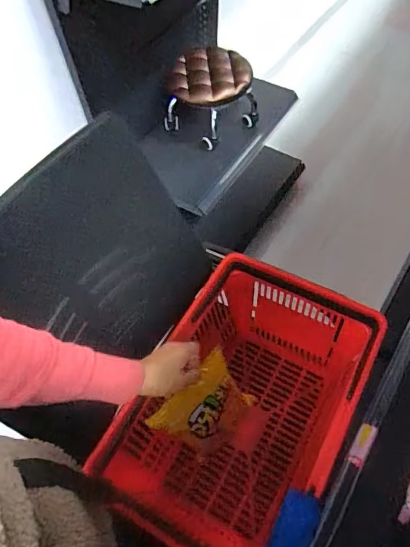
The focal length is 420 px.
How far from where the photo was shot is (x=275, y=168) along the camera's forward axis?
5.242 feet

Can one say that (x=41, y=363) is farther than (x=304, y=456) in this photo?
No

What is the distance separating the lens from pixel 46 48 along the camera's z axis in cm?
107.2

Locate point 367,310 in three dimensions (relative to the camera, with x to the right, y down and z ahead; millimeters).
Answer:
(283, 65, 713)

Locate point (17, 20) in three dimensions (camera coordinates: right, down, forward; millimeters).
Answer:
(-446, -602, 1010)

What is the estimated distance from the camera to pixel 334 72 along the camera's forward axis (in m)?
2.457

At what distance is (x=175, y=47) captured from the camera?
1.219m

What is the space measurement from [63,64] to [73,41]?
0.072 m

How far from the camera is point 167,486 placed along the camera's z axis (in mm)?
810

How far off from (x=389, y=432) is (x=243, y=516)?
17.41 inches

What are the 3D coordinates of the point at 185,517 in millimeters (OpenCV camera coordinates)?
(-36, 458, 782)

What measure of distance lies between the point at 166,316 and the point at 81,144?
400 mm

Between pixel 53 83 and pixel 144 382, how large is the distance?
0.946m

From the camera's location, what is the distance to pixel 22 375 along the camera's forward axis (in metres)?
0.437

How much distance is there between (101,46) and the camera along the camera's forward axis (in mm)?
1092

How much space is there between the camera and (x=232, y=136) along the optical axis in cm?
134.3

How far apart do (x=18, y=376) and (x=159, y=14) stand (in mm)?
1047

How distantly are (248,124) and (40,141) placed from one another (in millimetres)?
652

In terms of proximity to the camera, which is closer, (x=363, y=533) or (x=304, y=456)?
(x=304, y=456)

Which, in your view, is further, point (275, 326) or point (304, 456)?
point (275, 326)

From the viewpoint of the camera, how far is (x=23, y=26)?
1.024m

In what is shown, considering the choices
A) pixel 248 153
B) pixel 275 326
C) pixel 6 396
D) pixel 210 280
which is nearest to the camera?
pixel 6 396

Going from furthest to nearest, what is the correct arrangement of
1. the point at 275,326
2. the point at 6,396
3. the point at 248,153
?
1. the point at 248,153
2. the point at 275,326
3. the point at 6,396
